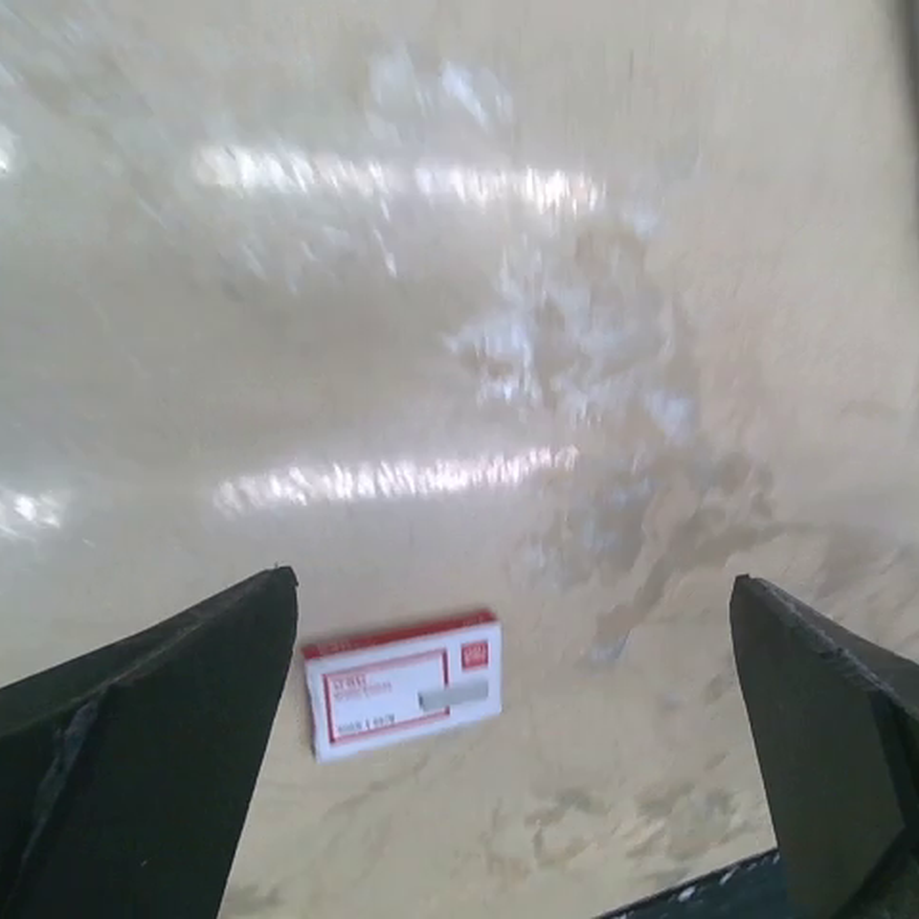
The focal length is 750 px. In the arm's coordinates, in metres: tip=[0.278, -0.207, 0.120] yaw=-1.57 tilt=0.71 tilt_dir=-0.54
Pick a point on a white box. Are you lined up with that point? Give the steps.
White box: at (395, 684)
Where the gripper would land if lowered straight down: (388, 461)
Offset right in the picture ~ -0.003 m
Offset up in the picture ~ -0.076 m
Picture right, in the arm's axes = (cos(yaw), sin(yaw)) = (cos(-1.57), sin(-1.57)) = (0.001, -1.000)
Picture up, in the arm's axes = (-sin(yaw), cos(yaw)) = (1.000, 0.001)
Move = offset right * picture right + offset up * picture up = -0.003 * (0.001, -1.000) + (-0.076) * (1.000, 0.001) = (-0.076, 0.003) m
Goal = tip + move = (0.278, -0.207) + (-0.076, 0.003) = (0.202, -0.204) m
Length of the move = sqrt((-0.076)**2 + 0.003**2) = 0.076 m
Lined up (within 0.02 m)? 0.076 >= 0.02, so no
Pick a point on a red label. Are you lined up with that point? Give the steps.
Red label: at (475, 655)
Where the gripper would land if lowered straight down: (388, 461)
Offset right in the picture ~ 0.026 m
Offset up in the picture ~ -0.072 m
Picture right, in the arm's axes = (cos(yaw), sin(yaw)) = (cos(-1.57), sin(-1.57)) = (0.001, -1.000)
Picture up, in the arm's axes = (-sin(yaw), cos(yaw)) = (1.000, 0.001)
Move = offset right * picture right + offset up * picture up = 0.026 * (0.001, -1.000) + (-0.072) * (1.000, 0.001) = (-0.072, -0.026) m
Goal = tip + move = (0.278, -0.207) + (-0.072, -0.026) = (0.206, -0.233) m
Length of the move = sqrt((-0.072)**2 + (-0.026)**2) = 0.077 m
Lined up (within 0.02 m)? 0.077 >= 0.02, so no
